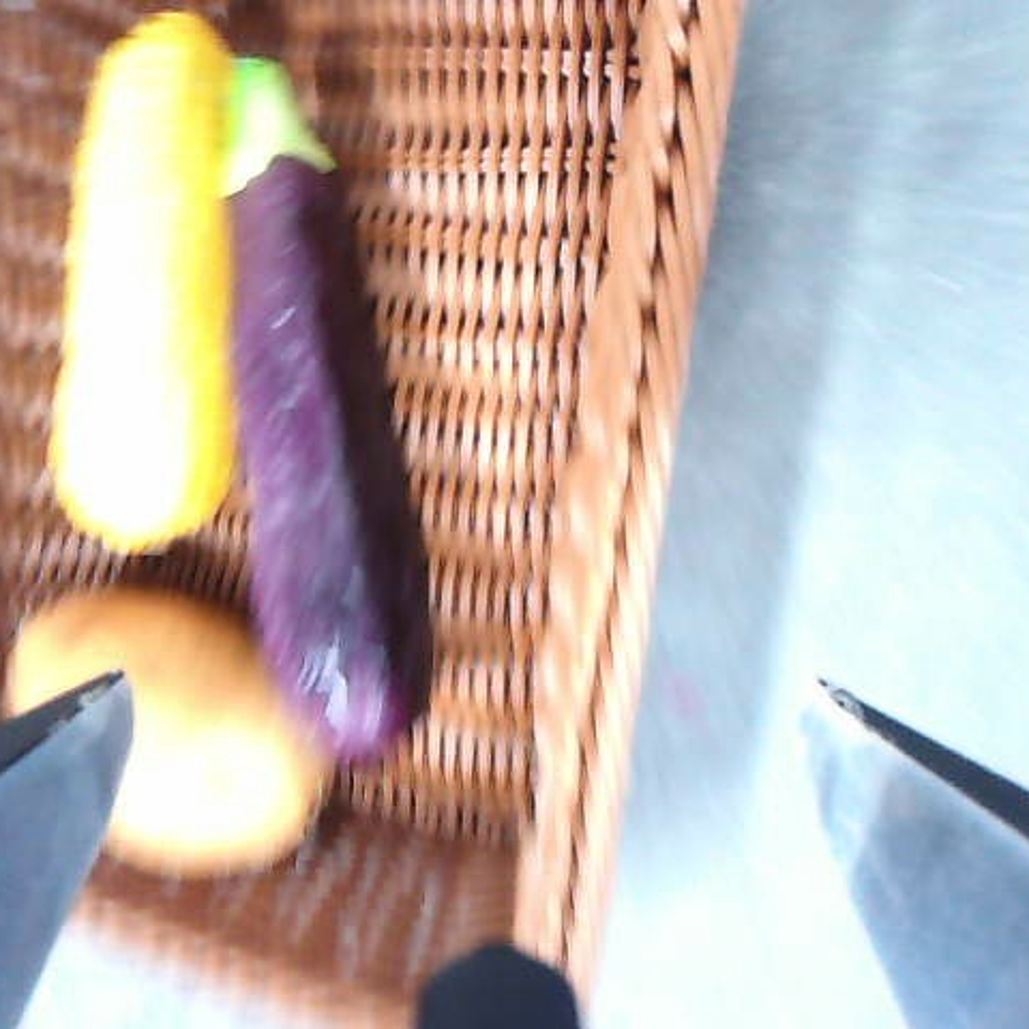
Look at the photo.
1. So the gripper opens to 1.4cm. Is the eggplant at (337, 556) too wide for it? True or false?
True.
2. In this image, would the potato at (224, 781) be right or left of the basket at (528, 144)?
Left.
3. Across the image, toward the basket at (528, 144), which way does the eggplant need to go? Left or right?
Right.
